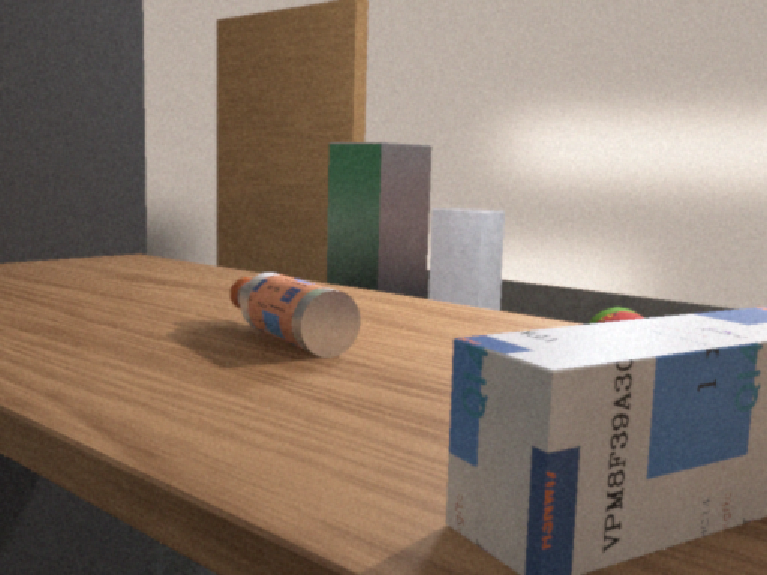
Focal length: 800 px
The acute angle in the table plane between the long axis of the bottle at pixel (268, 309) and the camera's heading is 33 degrees.
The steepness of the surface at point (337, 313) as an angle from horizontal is 90 degrees.
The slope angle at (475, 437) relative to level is 90 degrees.
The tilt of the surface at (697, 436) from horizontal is 90 degrees.
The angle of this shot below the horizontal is 8 degrees.
